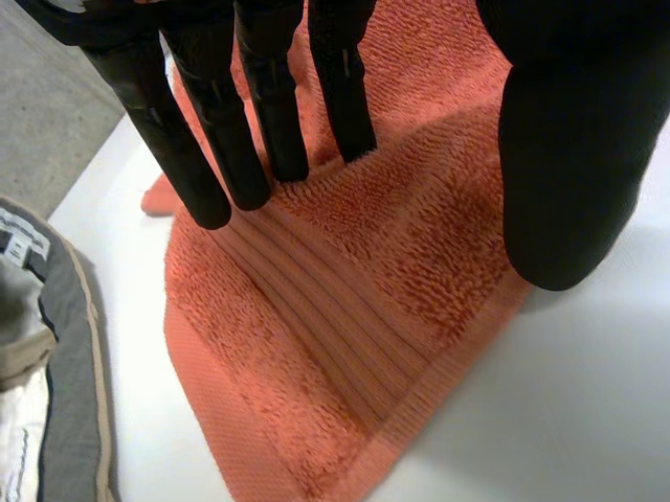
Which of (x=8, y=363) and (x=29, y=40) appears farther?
(x=29, y=40)

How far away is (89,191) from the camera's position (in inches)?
17.02

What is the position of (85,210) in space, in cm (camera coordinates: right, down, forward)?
(-23.9, -4.2, 38.9)

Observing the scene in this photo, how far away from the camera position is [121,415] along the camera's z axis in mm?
187

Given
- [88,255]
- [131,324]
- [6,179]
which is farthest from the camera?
[6,179]

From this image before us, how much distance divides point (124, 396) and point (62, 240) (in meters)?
0.159

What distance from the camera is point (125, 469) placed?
0.554ft

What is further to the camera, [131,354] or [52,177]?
[52,177]

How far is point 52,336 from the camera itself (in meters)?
0.265

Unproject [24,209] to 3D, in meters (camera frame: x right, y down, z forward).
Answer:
(-0.235, -0.034, 0.308)

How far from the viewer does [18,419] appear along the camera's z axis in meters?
0.227

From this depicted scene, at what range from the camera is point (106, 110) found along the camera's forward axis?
547mm

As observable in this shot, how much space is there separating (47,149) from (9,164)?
0.044 meters

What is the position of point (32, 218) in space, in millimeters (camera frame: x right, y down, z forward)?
(-228, -27, 306)

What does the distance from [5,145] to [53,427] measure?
422mm

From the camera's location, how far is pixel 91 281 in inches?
10.71

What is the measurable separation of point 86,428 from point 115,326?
0.194ft

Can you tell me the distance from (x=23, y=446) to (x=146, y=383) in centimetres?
8.3

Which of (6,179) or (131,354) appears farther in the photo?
(6,179)

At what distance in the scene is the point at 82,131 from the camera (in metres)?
0.528

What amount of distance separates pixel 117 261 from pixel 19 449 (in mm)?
114

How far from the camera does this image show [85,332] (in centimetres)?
22.6

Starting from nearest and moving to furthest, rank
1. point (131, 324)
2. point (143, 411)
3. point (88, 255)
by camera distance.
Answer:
point (143, 411) < point (131, 324) < point (88, 255)
